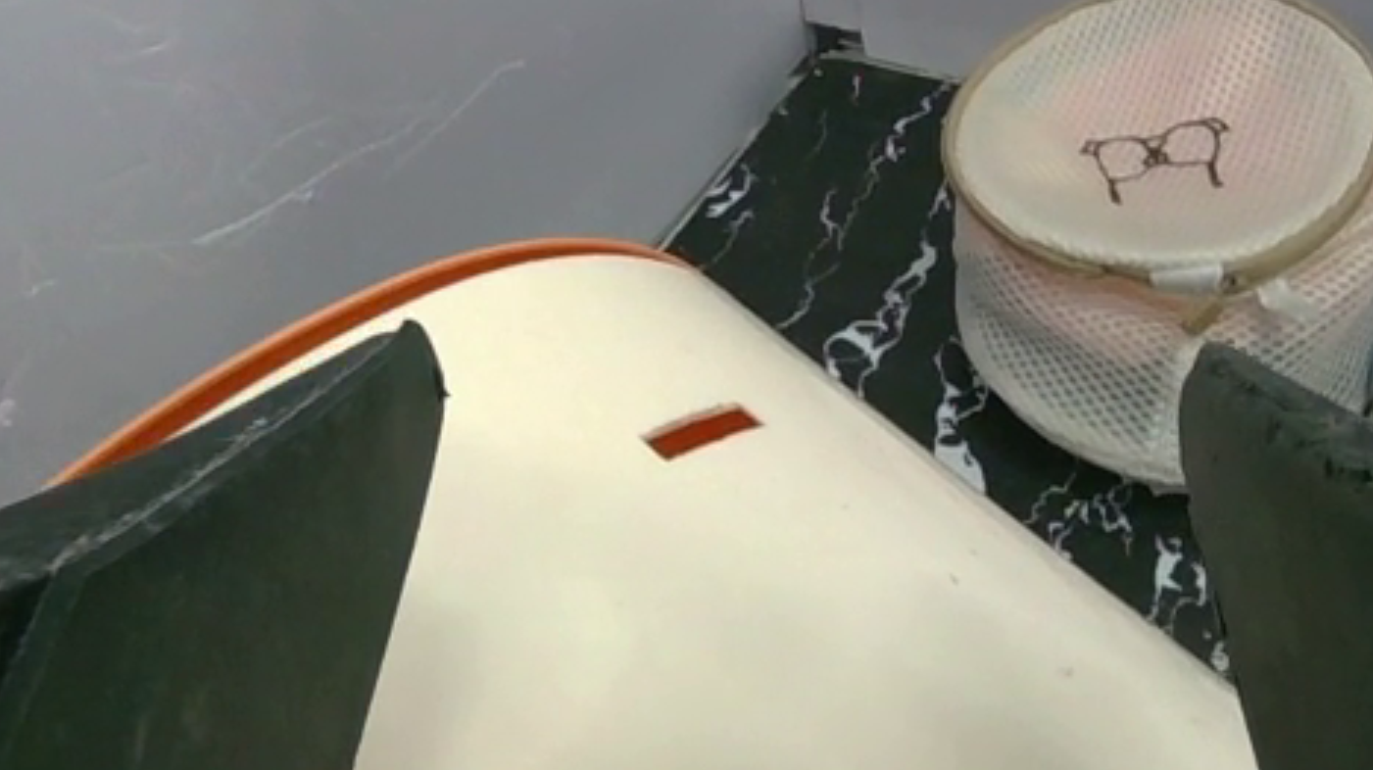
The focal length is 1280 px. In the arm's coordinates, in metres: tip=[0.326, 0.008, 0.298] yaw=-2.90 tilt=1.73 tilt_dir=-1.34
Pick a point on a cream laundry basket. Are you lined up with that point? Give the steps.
Cream laundry basket: pixel (1183, 216)
Where the gripper would land if it went straight down: (838, 613)
Gap right in the picture: about 0.112 m
Gap up in the picture: about 0.244 m
Picture right, in the arm's axes = (cos(yaw), sin(yaw)) = (cos(-2.90), sin(-2.90)) = (-0.971, -0.239)
Picture up, in the arm's axes = (-sin(yaw), cos(yaw)) = (0.239, -0.971)
Move = gap right * picture right + gap up * picture up = 0.112 * (-0.971, -0.239) + 0.244 * (0.239, -0.971) = (-0.050, -0.264) m
Goal = tip + move = (0.326, 0.008) + (-0.050, -0.264) = (0.276, -0.256) m
Length of the move = sqrt((-0.050)^2 + (-0.264)^2) = 0.269 m
Lined up (within 0.02 m)? 0.269 >= 0.02, so no
